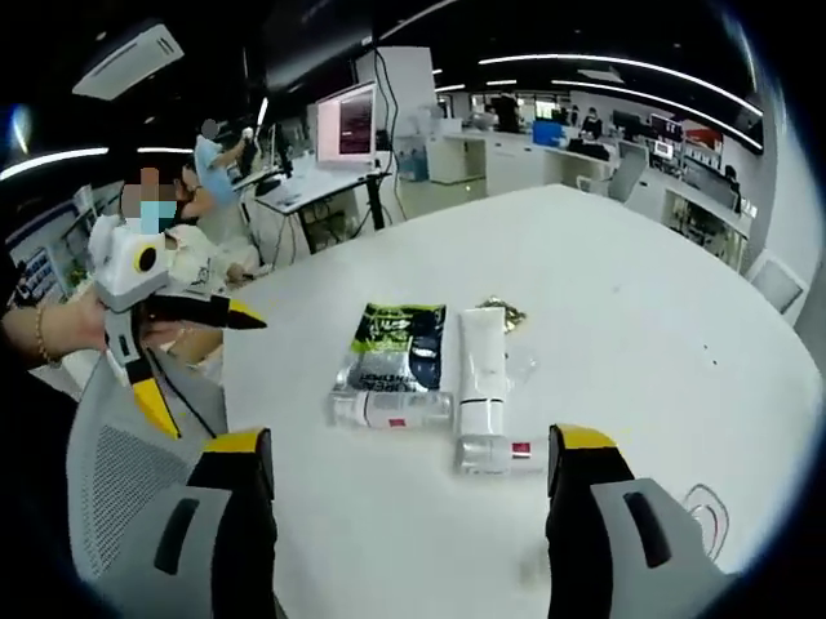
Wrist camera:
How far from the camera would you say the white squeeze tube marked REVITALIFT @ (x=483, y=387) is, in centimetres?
It's about 24.7 centimetres away.
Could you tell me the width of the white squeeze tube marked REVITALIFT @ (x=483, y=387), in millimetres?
The white squeeze tube marked REVITALIFT @ (x=483, y=387): about 44 millimetres.
